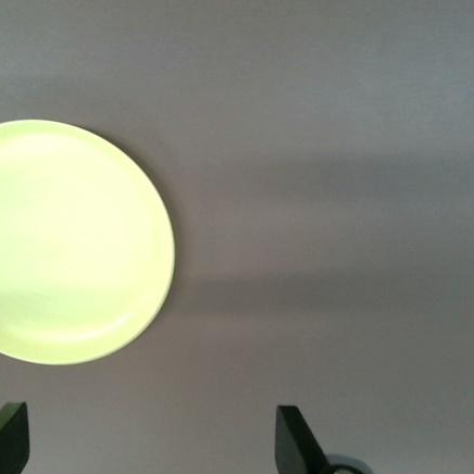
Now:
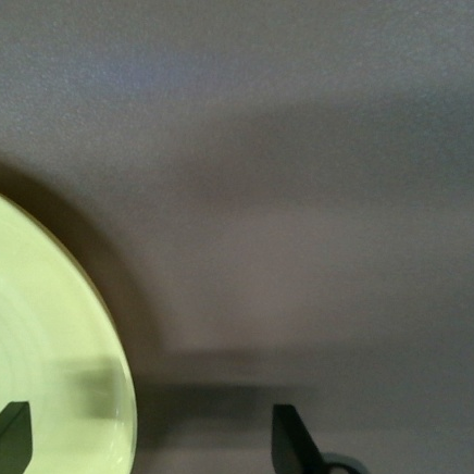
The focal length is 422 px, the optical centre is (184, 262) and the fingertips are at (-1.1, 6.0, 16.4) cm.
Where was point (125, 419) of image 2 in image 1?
[164, 283]
